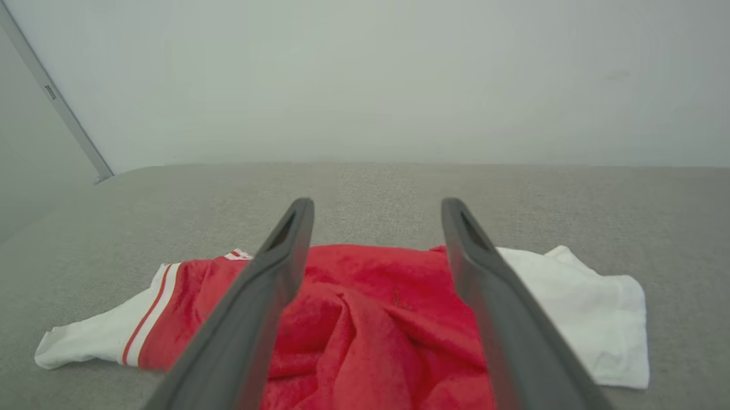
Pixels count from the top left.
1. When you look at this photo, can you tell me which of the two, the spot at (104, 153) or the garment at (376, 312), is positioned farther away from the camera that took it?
The spot at (104, 153).
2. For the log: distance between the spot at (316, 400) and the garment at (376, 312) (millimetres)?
59 millimetres.
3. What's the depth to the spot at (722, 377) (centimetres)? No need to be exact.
18 centimetres.
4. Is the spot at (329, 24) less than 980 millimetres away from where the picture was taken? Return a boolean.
True
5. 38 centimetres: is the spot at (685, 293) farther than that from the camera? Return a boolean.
False
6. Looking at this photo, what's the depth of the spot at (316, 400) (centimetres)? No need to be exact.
19 centimetres.
